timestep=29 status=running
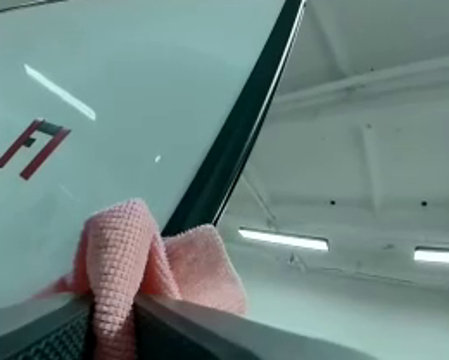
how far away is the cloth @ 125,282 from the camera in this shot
~9.0 cm

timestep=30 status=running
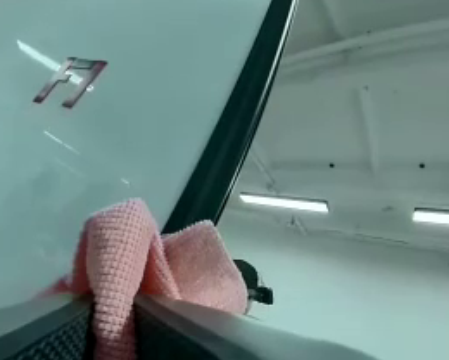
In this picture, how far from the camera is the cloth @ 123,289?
~8.9 cm

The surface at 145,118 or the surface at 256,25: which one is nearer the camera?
The surface at 145,118

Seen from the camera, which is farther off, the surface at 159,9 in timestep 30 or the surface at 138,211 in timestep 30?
The surface at 159,9 in timestep 30

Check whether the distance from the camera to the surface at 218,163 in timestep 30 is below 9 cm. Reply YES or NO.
NO

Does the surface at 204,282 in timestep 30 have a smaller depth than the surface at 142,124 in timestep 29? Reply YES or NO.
YES

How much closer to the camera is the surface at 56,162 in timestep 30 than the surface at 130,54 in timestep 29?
8.7 cm

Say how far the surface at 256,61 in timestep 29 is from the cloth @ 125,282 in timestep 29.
~19.6 cm

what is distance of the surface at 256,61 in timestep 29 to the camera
~21.6 cm

